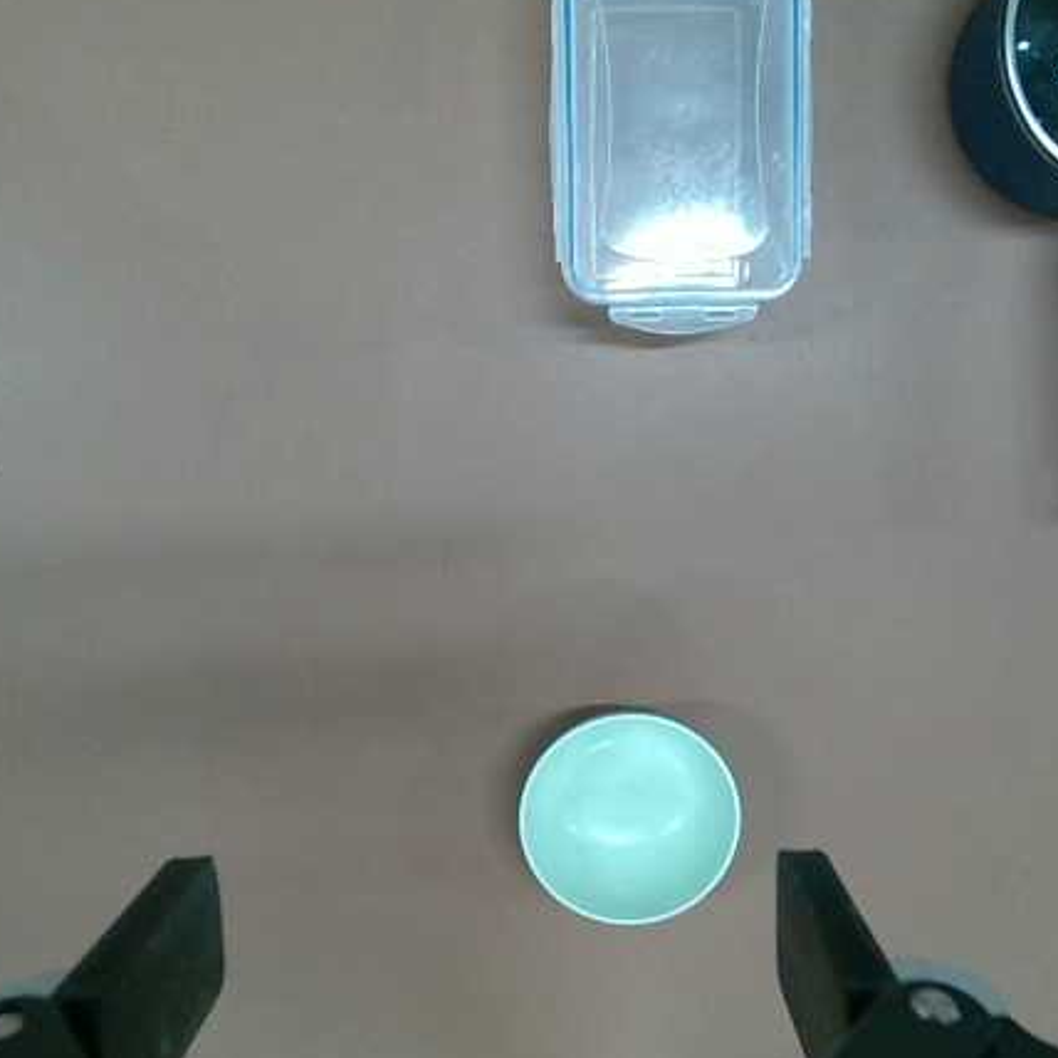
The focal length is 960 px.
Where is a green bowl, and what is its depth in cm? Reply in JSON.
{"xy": [631, 814], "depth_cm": 62.5}
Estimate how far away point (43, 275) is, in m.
0.587
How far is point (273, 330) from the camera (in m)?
0.591
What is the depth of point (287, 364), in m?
0.594
